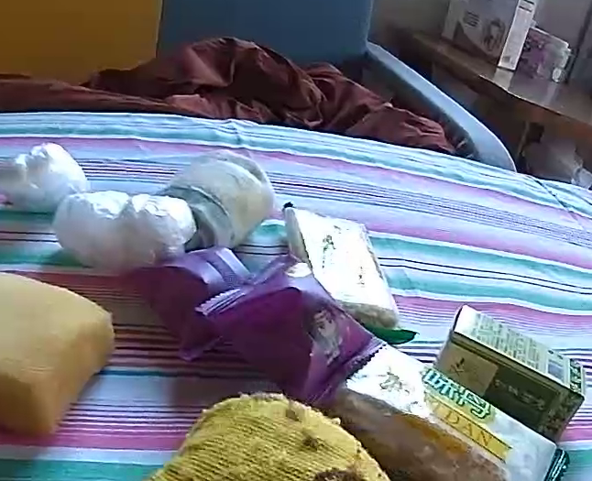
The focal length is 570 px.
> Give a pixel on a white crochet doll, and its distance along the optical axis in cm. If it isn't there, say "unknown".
unknown
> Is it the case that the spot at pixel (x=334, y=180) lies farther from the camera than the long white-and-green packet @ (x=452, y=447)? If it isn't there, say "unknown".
Yep
